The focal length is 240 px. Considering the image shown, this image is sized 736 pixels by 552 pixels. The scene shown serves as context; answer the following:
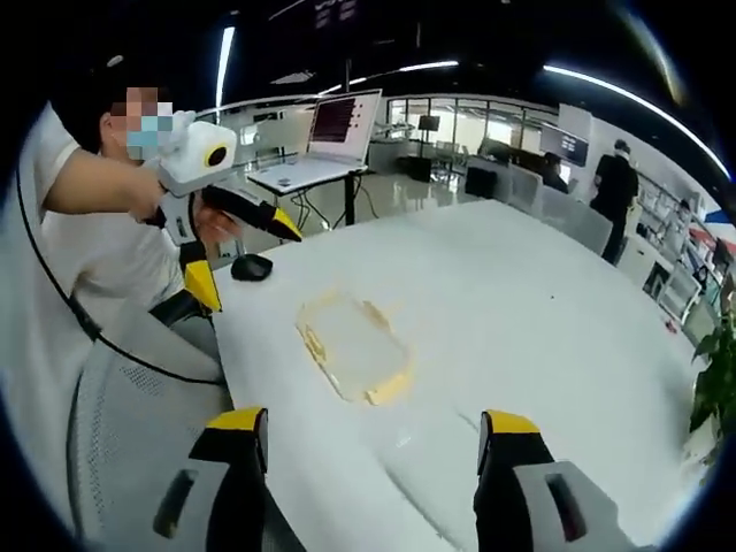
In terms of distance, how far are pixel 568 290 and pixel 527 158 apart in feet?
15.010

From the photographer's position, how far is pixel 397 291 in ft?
1.384

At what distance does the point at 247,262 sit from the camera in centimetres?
44.5

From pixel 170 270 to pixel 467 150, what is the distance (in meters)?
5.725

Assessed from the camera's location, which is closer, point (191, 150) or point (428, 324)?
point (191, 150)

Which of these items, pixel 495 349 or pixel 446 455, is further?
pixel 495 349

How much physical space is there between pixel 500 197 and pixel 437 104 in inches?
127.89

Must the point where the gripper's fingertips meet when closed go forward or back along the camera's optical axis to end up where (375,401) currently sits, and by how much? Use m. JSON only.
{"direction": "forward", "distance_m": 0.132}

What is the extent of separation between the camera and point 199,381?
24.0cm

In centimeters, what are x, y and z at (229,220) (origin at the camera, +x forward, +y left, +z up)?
(25.4, 17.4, 9.2)

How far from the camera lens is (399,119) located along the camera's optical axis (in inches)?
197.23

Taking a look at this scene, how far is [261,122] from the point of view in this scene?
4.190m

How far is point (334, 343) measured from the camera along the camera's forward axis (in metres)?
0.330

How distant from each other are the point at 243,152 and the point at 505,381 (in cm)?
614.6

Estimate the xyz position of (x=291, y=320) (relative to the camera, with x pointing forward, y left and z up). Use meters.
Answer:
(0.362, 0.121, -0.040)

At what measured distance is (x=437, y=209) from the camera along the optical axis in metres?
0.786

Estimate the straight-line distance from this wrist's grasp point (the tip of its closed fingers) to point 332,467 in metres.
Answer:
0.148

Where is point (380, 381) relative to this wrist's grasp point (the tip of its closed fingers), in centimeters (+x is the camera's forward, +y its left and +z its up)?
(15.6, -0.2, -5.1)

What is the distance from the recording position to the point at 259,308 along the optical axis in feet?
1.250

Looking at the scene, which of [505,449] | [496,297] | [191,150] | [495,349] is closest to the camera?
[505,449]

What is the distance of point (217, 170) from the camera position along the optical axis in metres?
0.192

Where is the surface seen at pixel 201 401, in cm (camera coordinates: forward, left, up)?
(21.9, 20.1, -12.9)

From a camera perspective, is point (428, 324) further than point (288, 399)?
Yes

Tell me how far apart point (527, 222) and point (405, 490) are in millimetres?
978

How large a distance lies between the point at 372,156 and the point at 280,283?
15.163 feet

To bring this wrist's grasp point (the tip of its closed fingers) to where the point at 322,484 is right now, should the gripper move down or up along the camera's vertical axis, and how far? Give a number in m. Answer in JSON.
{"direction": "down", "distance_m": 0.133}

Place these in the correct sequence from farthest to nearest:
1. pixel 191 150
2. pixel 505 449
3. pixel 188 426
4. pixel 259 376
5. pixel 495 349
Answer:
pixel 495 349, pixel 259 376, pixel 188 426, pixel 191 150, pixel 505 449
